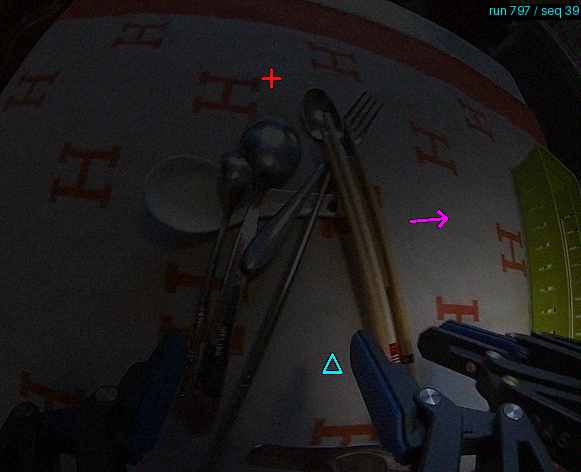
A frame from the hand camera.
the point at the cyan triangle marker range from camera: 16.2 cm
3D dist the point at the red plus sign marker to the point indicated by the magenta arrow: 17.3 cm
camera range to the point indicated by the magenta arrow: 21.7 cm
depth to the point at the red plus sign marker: 21.7 cm
